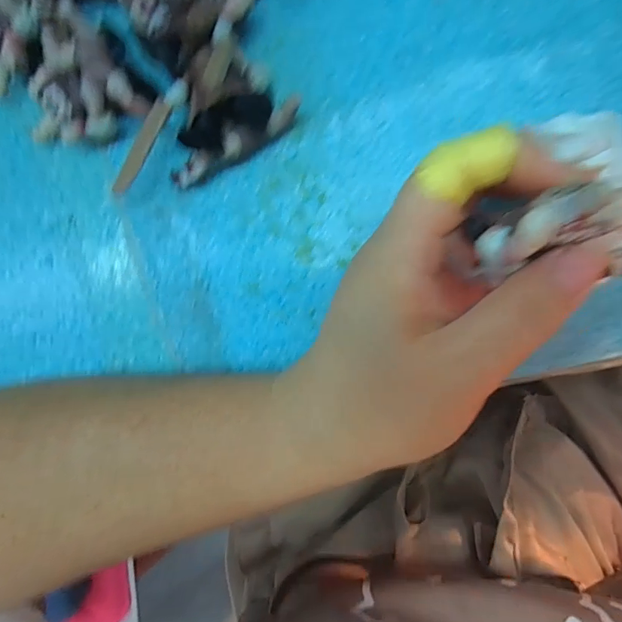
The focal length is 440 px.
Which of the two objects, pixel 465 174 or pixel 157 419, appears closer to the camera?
pixel 465 174

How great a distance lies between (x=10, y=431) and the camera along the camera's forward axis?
17.0 centimetres

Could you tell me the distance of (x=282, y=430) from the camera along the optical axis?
15.0 cm

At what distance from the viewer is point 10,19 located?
0.19m

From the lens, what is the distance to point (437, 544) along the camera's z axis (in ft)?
0.97

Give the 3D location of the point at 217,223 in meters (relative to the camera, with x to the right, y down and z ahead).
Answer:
(-0.043, -0.042, 0.210)

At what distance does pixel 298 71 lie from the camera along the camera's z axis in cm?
19.2

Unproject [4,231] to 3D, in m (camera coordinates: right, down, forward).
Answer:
(-0.149, -0.040, 0.229)

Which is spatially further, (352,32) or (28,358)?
(28,358)

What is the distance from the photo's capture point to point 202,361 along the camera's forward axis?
0.22 m

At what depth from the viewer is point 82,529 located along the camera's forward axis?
163mm

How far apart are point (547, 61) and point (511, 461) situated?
0.25 meters

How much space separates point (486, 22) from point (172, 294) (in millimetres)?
185

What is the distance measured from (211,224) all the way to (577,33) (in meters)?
0.18

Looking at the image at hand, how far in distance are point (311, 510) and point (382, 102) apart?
310 mm

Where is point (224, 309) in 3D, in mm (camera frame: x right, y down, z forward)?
(-40, -1, 213)

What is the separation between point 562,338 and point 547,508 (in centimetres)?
16.5

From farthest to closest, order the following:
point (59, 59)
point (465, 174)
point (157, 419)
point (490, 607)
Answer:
point (490, 607) > point (59, 59) > point (157, 419) > point (465, 174)

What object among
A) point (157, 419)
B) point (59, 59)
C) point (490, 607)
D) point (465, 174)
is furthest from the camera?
point (490, 607)

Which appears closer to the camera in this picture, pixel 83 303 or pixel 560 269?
pixel 560 269

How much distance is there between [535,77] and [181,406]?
194 mm

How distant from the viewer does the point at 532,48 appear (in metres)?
0.17

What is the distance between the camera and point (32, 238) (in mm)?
227
